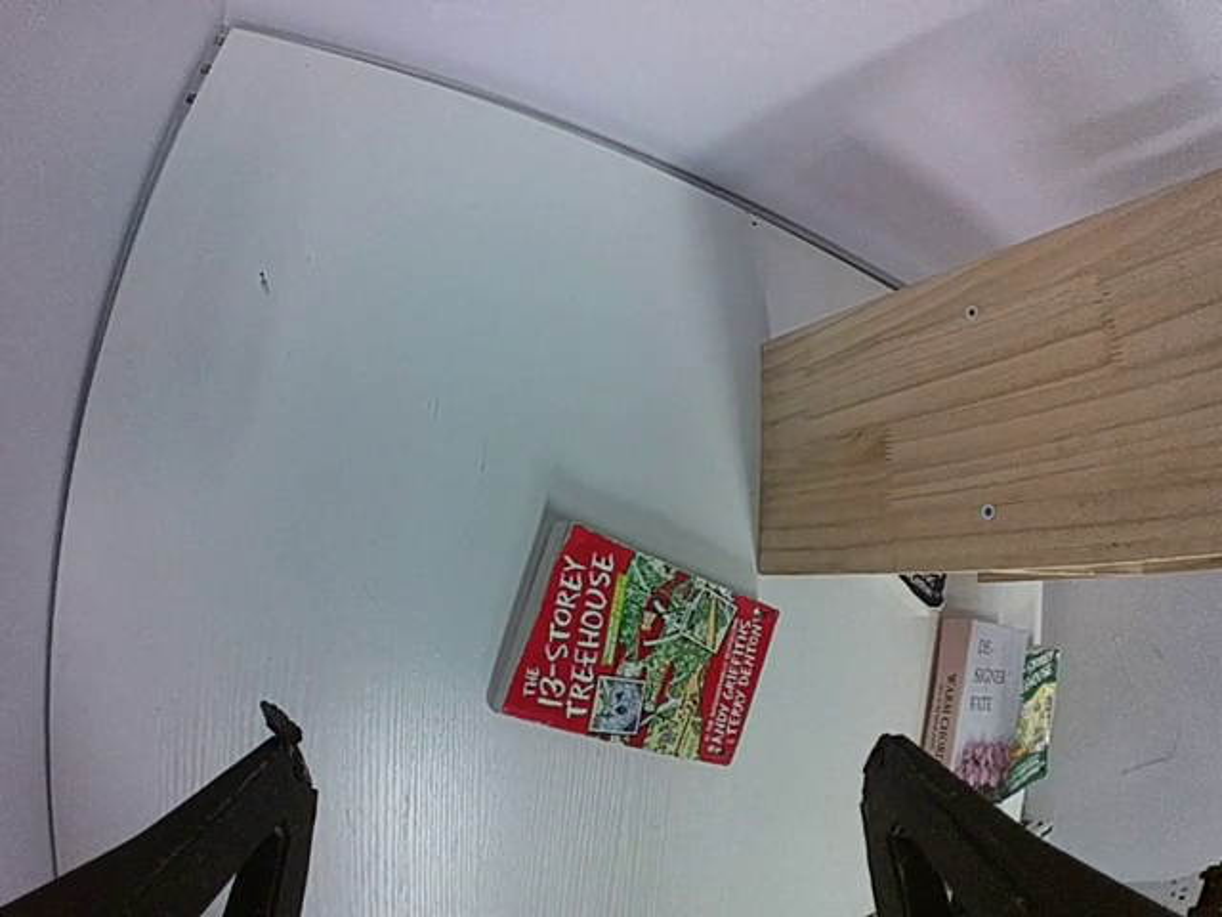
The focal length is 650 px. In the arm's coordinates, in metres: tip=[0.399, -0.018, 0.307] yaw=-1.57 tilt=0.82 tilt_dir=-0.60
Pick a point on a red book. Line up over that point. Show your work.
Red book: at (631, 650)
Spot straight below the gripper: (327, 631)
Offset right in the picture ≈ 0.197 m
Offset up in the picture ≈ -0.013 m
Picture right, in the arm's axes = (cos(yaw), sin(yaw)) = (cos(-1.57), sin(-1.57)) = (0.001, -1.000)
Picture up, in the arm's axes = (-sin(yaw), cos(yaw)) = (1.000, 0.001)
Move = offset right * picture right + offset up * picture up = 0.197 * (0.001, -1.000) + (-0.013) * (1.000, 0.001) = (-0.013, -0.197) m
New position = tip + move = (0.399, -0.018) + (-0.013, -0.197) = (0.386, -0.215) m
Length of the move = sqrt((-0.013)^2 + (-0.197)^2) = 0.197 m
Lined up before the move (within 0.02 m)? 0.197 >= 0.02, so no
